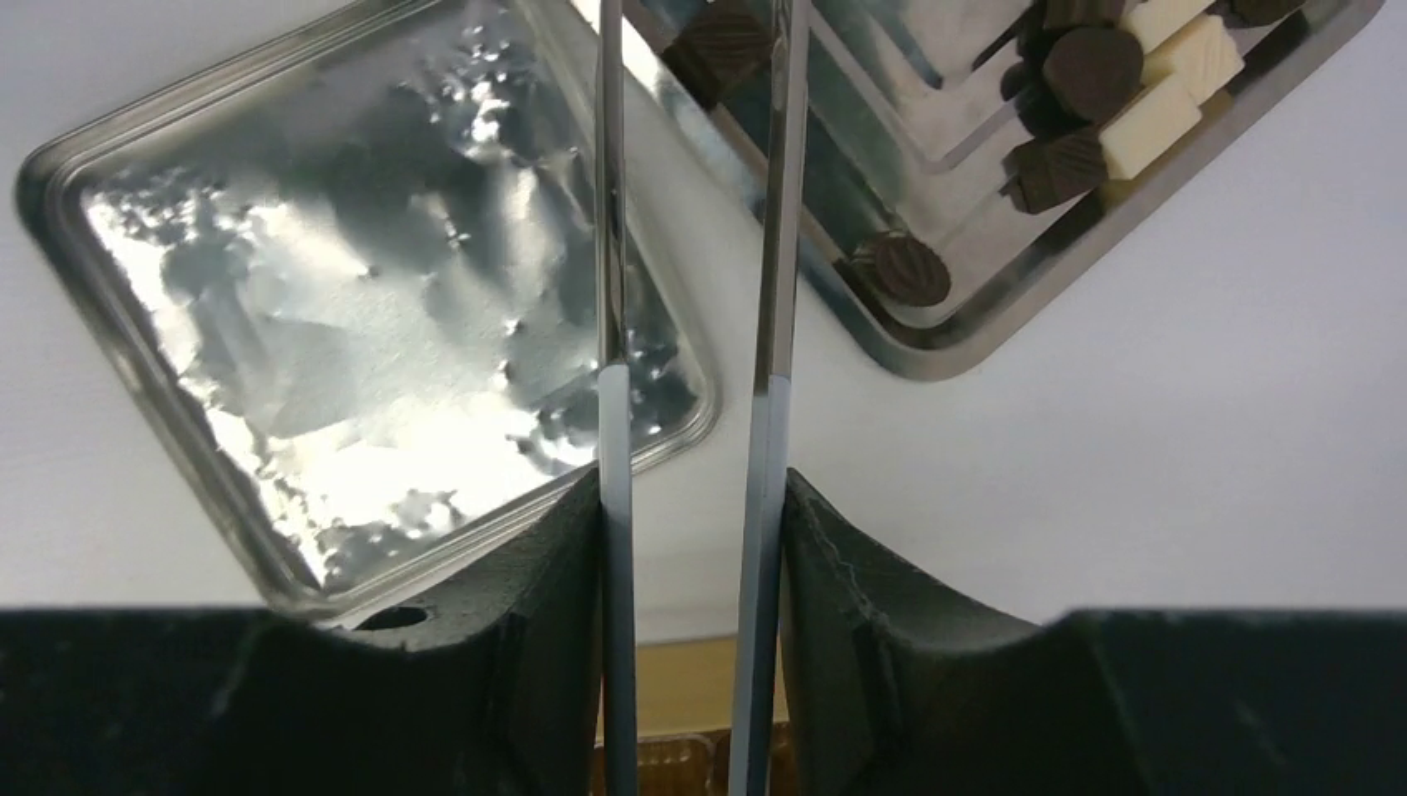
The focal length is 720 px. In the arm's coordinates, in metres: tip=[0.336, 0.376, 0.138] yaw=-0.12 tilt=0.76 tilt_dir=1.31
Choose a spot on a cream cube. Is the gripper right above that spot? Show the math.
Cream cube: pixel (1160, 115)
Where the gripper would land: (653, 401)
Offset right in the image ≈ 0.186 m
Offset up in the image ≈ 0.105 m
Image right, in the arm's axes = (cos(yaw), sin(yaw)) = (cos(-0.12), sin(-0.12)) = (0.993, -0.120)
Image up, in the arm's axes = (-sin(yaw), cos(yaw)) = (0.120, 0.993)
Move = offset right × image right + offset up × image up = 0.186 × (0.993, -0.120) + 0.105 × (0.120, 0.993) = (0.197, 0.082) m
New position = tip + move = (0.336, 0.376) + (0.197, 0.082) = (0.533, 0.458) m
Distance to move = √(0.197² + 0.082²) = 0.213 m
Lined up (within 0.02 m)? 0.213 ≥ 0.02, so no
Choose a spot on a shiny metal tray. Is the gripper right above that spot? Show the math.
Shiny metal tray: pixel (309, 224)
Where the gripper would land: (653, 401)
Offset right in the image ≈ -0.120 m
Offset up in the image ≈ 0.064 m
Image right, in the arm's axes = (cos(yaw), sin(yaw)) = (cos(-0.12), sin(-0.12)) = (0.993, -0.120)
Image up, in the arm's axes = (-sin(yaw), cos(yaw)) = (0.120, 0.993)
Move = offset right × image right + offset up × image up = -0.120 × (0.993, -0.120) + 0.064 × (0.120, 0.993) = (-0.111, 0.078) m
New position = tip + move = (0.336, 0.376) + (-0.111, 0.078) = (0.225, 0.454) m
Distance to move = √((-0.111)² + 0.078²) = 0.136 m
Lined up (within 0.02 m)? 0.136 ≥ 0.02, so no
